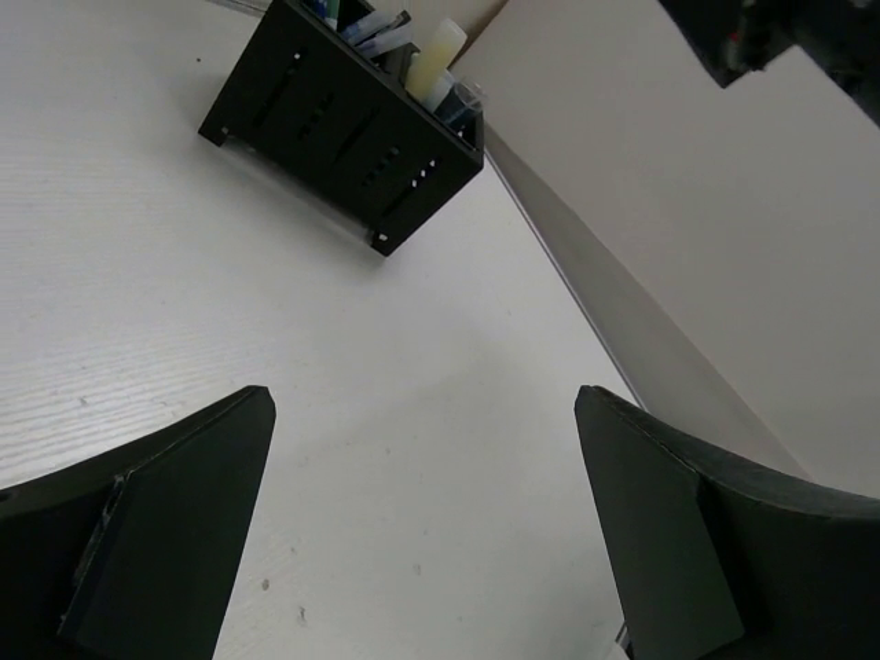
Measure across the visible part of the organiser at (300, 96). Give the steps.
Physical span ≈ 18.5 cm
Edges: (239, 62), (451, 197)
Span in the image = √((451 − 239)² + (197 − 62)²) = 251 px
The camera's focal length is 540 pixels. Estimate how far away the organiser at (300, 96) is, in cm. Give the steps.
Distance from the camera = focal length × physical span / span in the image = 540 × 18.5 / 251 = 39.8 cm
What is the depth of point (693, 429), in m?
0.77
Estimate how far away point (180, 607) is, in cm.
9.6
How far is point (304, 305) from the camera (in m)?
0.41
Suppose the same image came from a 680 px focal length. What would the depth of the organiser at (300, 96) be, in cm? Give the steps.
Distance from the camera = focal length × physical span / span in the image = 680 × 18.5 / 251 = 50.1 cm
